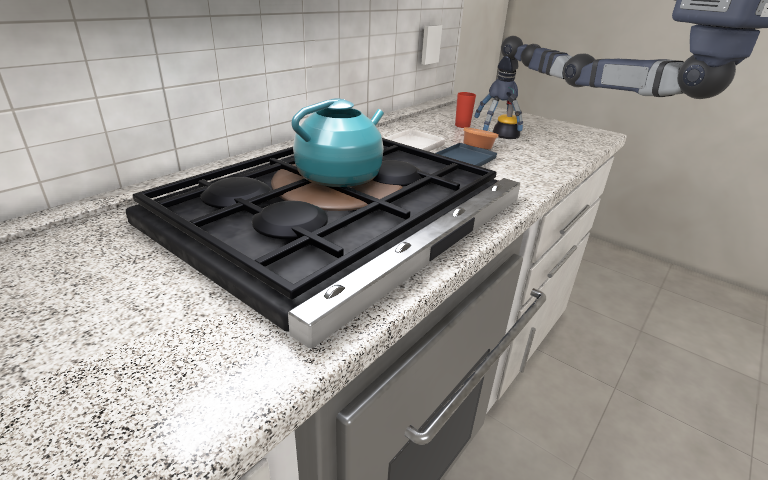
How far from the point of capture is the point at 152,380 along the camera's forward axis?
0.59 meters

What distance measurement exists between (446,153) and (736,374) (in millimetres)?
1605

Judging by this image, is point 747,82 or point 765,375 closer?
point 765,375

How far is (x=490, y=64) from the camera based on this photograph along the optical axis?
274.9 centimetres

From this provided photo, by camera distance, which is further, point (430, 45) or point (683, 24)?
point (683, 24)

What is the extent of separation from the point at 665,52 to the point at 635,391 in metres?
1.69

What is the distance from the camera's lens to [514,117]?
5.182ft

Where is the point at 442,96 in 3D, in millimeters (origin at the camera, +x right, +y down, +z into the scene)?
(267, -655, 2039)

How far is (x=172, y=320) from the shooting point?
0.70 m

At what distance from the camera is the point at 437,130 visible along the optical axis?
1636 millimetres

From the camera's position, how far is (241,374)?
2.003 feet

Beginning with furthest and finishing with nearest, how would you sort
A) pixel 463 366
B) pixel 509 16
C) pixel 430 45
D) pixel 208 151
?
1. pixel 509 16
2. pixel 430 45
3. pixel 208 151
4. pixel 463 366

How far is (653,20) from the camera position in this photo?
2249mm

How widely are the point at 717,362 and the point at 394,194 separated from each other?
1.82 m

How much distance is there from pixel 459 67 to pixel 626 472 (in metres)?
2.04

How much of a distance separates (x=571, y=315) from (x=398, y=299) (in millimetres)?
1679

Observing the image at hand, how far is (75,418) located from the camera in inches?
21.28

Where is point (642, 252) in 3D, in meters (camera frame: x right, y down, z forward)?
(1.563, 0.076, 2.701)

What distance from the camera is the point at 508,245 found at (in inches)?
44.23

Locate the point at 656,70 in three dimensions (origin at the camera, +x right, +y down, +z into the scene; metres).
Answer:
(0.657, -0.409, 1.077)

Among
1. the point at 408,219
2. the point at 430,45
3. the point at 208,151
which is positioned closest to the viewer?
the point at 408,219

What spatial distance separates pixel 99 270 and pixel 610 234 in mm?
2760

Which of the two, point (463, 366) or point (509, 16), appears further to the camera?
point (509, 16)
